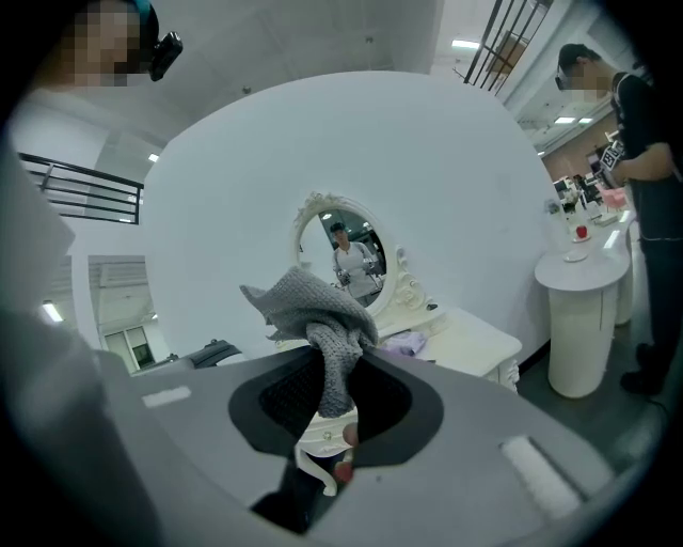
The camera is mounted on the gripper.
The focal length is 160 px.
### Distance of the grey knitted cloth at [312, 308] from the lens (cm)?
9.7 cm

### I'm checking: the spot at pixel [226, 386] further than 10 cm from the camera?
No

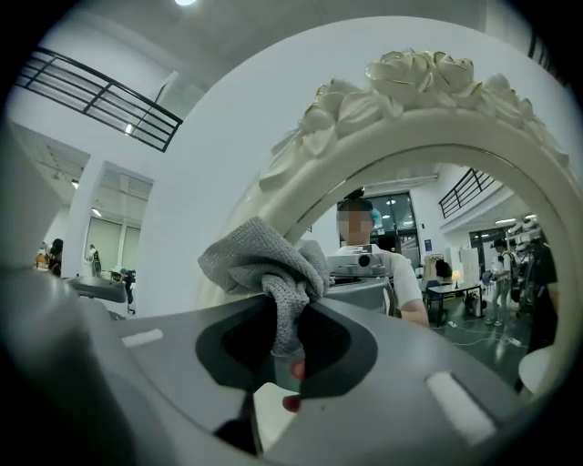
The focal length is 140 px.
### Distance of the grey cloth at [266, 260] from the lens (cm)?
9.8 cm

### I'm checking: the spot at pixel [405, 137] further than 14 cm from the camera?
No

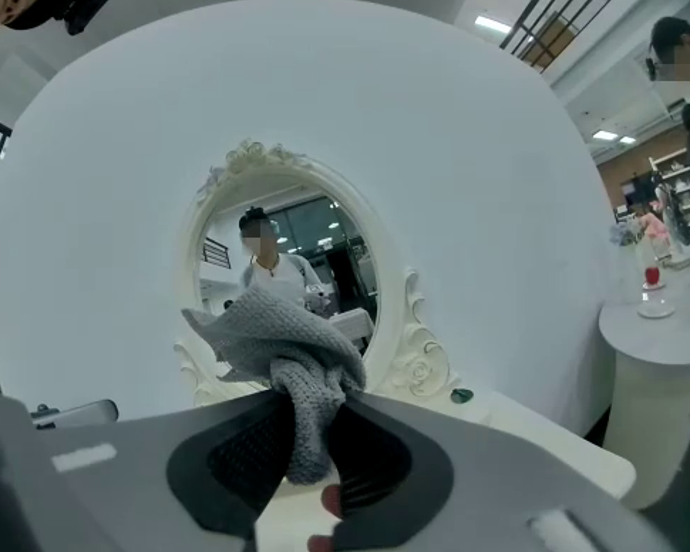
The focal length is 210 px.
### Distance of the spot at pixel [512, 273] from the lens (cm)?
55.3 cm

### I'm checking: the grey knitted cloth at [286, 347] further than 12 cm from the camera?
No

